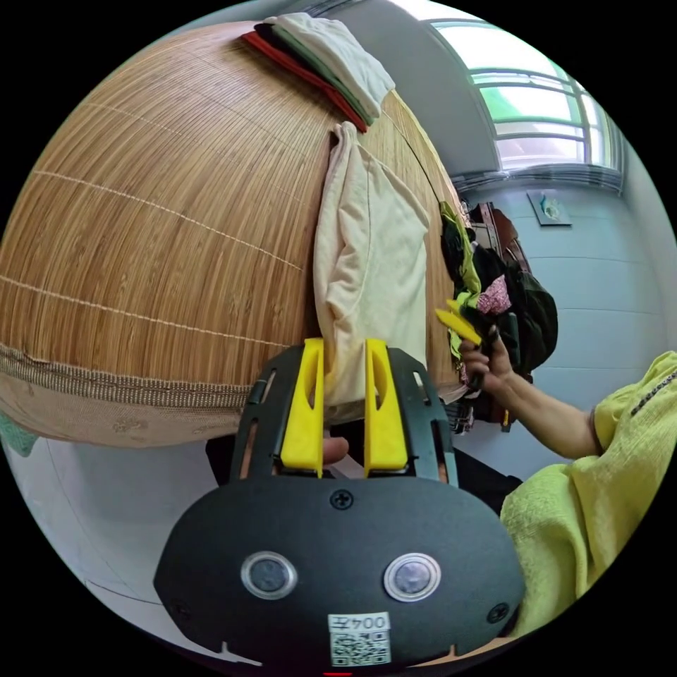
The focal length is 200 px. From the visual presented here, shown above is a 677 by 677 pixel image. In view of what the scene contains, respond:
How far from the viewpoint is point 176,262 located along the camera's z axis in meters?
0.090

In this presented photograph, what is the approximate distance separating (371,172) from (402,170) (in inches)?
10.78

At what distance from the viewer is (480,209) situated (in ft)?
5.194

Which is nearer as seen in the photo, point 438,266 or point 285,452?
point 285,452

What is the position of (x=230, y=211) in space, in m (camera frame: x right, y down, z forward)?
(-0.080, -0.097, 0.113)

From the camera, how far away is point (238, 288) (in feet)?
0.404

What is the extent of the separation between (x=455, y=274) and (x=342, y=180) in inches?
27.93

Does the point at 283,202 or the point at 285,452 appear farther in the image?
the point at 283,202

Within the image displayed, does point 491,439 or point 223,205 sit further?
point 491,439

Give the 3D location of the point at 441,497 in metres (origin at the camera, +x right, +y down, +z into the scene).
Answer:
(0.030, 0.045, 0.044)

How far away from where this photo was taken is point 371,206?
0.698 feet

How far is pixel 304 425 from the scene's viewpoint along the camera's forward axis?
7.3 cm

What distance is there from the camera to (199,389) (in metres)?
0.103

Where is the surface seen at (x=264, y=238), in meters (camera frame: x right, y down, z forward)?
(-0.059, -0.083, 0.136)

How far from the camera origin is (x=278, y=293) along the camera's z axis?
5.82 inches

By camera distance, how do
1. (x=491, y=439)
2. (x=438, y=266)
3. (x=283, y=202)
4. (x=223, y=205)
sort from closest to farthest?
(x=223, y=205) → (x=283, y=202) → (x=438, y=266) → (x=491, y=439)

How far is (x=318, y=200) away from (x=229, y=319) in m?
0.153

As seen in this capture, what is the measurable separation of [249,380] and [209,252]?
3.61 inches

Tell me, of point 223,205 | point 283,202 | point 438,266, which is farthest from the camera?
point 438,266

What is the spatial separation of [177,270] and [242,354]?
0.069 meters

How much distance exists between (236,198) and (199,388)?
0.456ft

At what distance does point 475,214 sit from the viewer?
1.645 meters

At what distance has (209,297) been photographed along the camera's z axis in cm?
10.9
